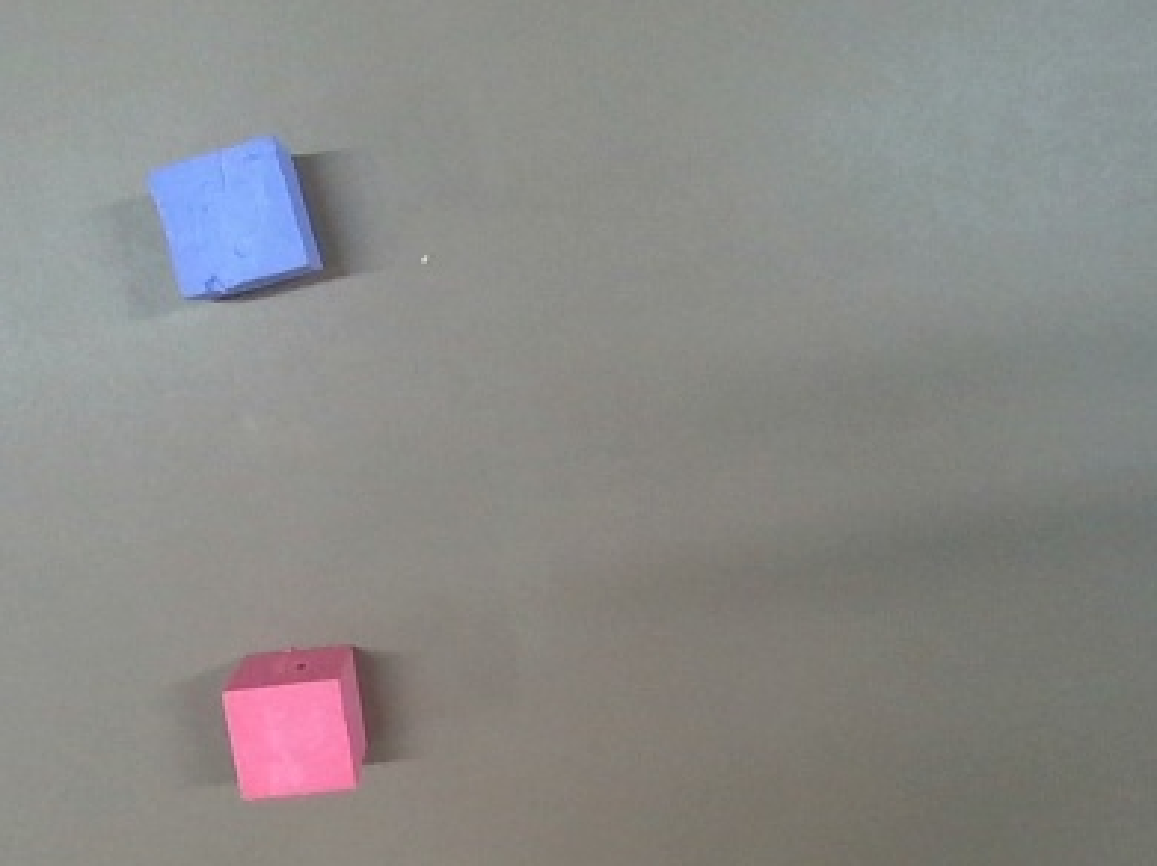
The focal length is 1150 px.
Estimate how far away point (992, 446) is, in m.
0.591
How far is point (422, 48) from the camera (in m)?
0.558
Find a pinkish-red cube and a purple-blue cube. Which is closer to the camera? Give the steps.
Pinkish-red cube: pixel (292, 704), depth ≈ 57.6 cm
Purple-blue cube: pixel (232, 209), depth ≈ 52.3 cm
Compare the depths: 52.3 < 57.6
Closer: purple-blue cube
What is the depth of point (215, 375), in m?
0.596
